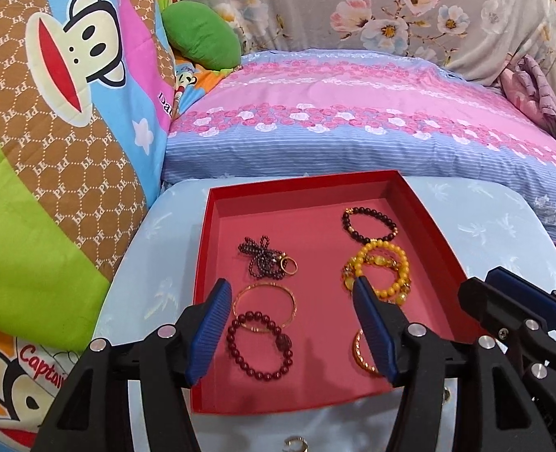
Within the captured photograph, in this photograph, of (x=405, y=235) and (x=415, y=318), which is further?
(x=405, y=235)

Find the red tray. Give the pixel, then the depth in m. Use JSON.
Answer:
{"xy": [303, 191], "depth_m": 0.307}

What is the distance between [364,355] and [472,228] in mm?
236

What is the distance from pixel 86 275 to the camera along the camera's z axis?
230 mm

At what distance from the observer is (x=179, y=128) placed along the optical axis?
0.451 m

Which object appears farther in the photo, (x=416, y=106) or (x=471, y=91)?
(x=471, y=91)

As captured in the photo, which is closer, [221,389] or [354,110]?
[221,389]

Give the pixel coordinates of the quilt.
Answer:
(36, 145)

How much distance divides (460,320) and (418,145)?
0.304m

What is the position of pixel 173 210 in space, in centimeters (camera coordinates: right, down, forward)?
(-15.2, -2.1, 34.4)

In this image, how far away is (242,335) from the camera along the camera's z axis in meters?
0.217

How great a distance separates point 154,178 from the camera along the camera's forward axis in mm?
377

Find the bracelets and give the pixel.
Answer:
(260, 349)

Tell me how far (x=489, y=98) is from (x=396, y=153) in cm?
81.2

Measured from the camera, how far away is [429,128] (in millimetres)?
406

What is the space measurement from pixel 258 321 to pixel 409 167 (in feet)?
1.145

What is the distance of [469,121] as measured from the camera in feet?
1.492

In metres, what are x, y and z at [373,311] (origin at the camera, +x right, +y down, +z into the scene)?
(0.036, 0.033, 0.088)

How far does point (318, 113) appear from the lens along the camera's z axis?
454 millimetres

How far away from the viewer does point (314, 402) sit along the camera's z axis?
0.170 meters
